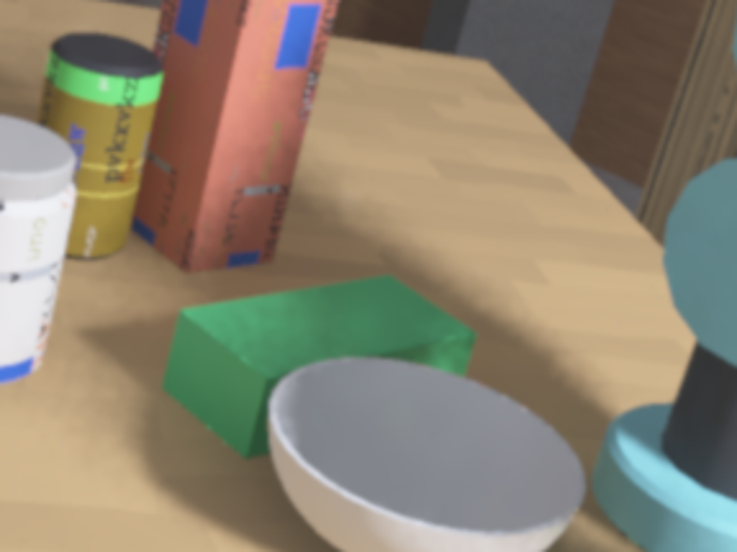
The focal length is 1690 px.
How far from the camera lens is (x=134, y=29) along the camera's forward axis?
1.41 meters

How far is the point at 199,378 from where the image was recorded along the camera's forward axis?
85.3 centimetres

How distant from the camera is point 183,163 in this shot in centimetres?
99.8

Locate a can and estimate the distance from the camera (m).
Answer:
(101,129), 0.950 m

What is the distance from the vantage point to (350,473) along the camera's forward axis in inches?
32.91

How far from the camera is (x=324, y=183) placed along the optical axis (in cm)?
120.0

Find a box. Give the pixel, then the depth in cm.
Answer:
(232, 91), 96.3 cm

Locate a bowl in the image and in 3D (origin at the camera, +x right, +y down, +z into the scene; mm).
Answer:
(419, 468), at (25, 95, 850)

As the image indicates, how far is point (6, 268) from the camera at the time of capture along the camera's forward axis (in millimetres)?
799

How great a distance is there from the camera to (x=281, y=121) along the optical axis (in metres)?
1.00
